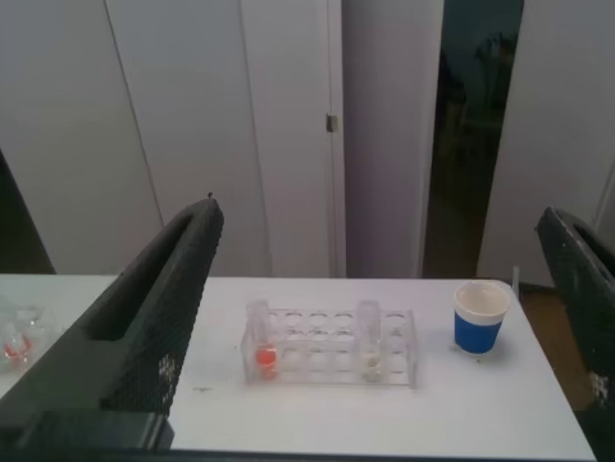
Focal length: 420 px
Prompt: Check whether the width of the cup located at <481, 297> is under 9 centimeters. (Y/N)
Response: Y

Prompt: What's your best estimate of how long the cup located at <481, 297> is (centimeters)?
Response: 10 centimeters

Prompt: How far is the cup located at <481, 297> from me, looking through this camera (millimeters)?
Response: 606 millimeters

